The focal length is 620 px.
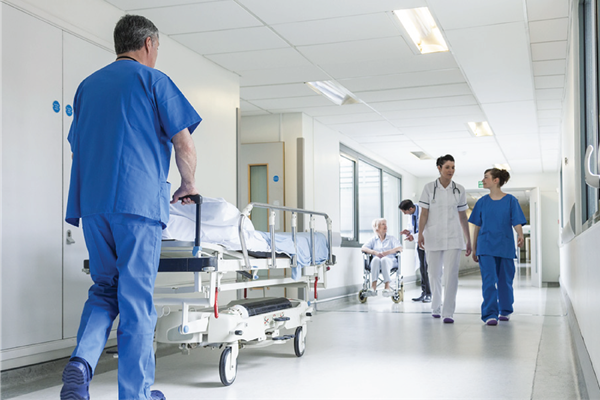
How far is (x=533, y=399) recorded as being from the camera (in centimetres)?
286

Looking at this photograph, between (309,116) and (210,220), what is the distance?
4.93 metres

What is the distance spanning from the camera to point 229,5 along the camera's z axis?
4.29 meters

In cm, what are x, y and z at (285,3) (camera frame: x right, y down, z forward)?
(-10, -135, 426)

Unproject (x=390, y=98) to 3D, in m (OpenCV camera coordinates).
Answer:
(1.03, -1.16, 7.07)

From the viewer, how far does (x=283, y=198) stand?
25.4ft

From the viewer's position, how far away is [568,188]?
6188mm

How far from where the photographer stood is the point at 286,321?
403cm

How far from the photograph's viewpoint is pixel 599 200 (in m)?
2.36

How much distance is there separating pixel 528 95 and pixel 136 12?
4280 millimetres

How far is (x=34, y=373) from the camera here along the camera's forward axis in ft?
11.2

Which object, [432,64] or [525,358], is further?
[432,64]

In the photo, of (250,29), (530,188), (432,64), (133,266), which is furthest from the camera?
(530,188)

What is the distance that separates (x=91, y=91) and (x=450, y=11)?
284 centimetres

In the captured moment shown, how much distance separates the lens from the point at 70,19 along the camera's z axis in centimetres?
381

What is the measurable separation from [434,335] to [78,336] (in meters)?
3.40

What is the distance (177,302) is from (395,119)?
18.4 ft

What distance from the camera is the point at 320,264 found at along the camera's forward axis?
14.6ft

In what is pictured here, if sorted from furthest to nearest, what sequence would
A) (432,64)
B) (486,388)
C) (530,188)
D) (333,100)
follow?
1. (530,188)
2. (333,100)
3. (432,64)
4. (486,388)

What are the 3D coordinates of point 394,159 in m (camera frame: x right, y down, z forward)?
(1.80, -0.77, 11.79)

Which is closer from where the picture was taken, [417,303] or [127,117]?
[127,117]

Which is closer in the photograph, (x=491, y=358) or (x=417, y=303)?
(x=491, y=358)

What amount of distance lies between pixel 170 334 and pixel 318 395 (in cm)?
87
